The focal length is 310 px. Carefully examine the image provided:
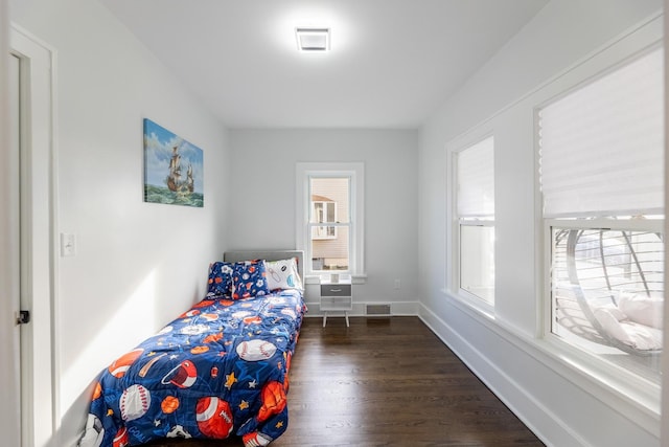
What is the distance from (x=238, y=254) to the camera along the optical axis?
13.0 ft

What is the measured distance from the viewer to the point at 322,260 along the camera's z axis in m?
4.32

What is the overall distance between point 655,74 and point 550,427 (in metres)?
1.85

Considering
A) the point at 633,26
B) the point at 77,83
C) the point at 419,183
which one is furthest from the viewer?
the point at 419,183

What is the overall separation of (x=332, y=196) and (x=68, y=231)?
10.1 feet

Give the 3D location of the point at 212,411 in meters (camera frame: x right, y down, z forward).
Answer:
(-0.69, 1.06, 1.74)

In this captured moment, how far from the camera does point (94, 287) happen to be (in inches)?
68.1

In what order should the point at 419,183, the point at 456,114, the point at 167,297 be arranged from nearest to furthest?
the point at 167,297 → the point at 456,114 → the point at 419,183

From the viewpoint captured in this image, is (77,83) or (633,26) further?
(77,83)

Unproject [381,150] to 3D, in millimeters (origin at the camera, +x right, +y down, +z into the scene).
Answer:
(631, -992, 4176)

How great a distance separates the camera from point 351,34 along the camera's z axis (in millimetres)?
2053

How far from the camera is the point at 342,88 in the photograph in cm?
287

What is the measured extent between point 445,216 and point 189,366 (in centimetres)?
267

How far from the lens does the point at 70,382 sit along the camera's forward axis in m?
1.58

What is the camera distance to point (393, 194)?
4.20m

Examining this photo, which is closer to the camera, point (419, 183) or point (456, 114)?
point (456, 114)

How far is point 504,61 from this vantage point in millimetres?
2197

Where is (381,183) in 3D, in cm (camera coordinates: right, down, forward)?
(63, -54, 419)

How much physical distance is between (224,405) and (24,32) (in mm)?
2032

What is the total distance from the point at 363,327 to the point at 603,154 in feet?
9.54

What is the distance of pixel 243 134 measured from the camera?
413 centimetres

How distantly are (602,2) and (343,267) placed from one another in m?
3.49

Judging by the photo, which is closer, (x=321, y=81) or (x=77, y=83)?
(x=77, y=83)
